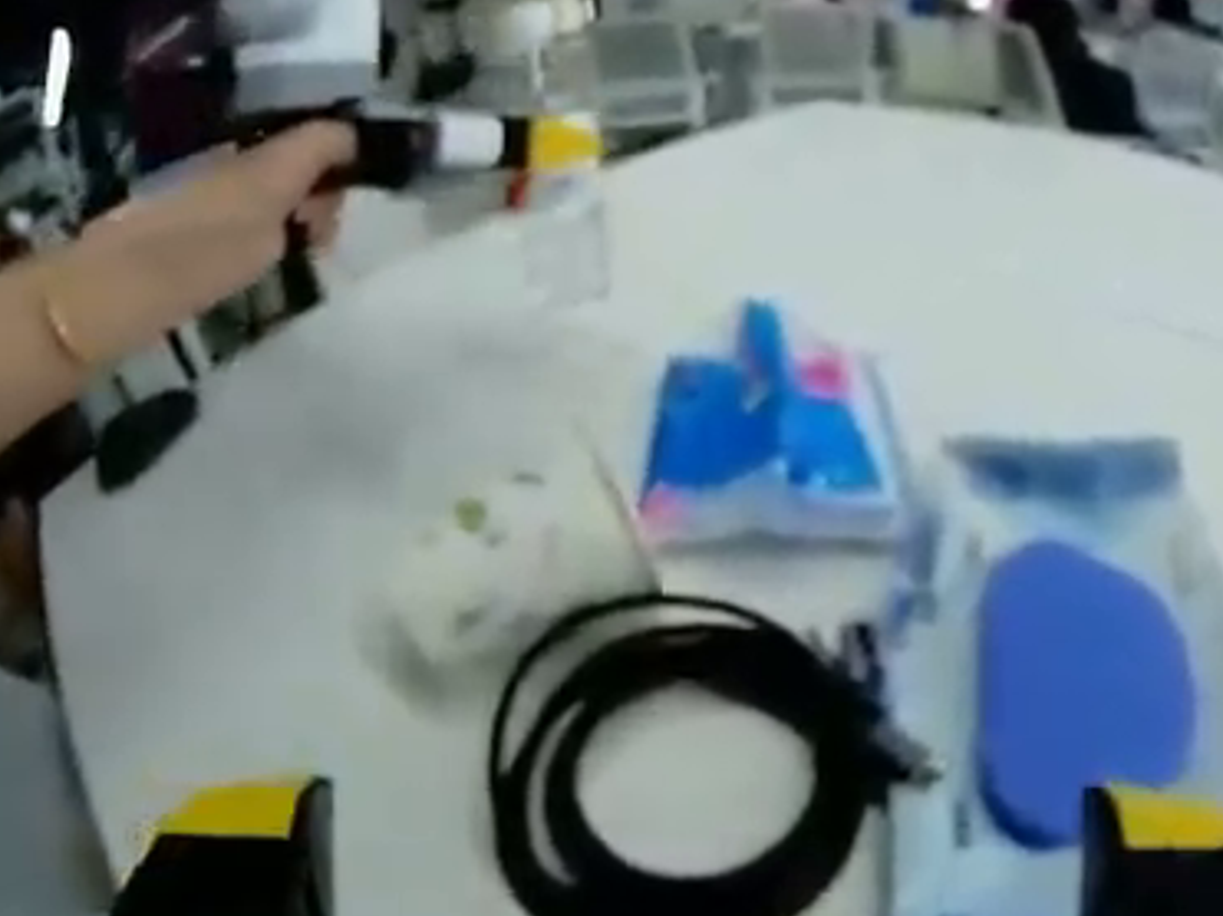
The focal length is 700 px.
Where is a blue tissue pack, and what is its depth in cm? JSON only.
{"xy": [776, 436], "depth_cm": 26.8}
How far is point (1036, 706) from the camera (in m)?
0.181
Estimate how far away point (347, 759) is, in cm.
20.5
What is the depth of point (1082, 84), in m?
1.509
